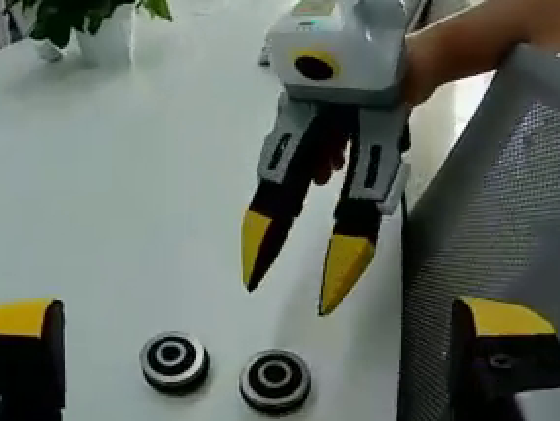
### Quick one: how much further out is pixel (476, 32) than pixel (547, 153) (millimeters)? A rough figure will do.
~55mm

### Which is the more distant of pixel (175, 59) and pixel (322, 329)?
pixel (175, 59)

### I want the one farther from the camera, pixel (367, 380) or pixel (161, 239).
pixel (161, 239)

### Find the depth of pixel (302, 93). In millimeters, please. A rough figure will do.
~254mm

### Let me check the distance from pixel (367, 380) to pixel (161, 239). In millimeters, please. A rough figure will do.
~217mm

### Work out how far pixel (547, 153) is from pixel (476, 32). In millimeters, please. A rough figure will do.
~123mm

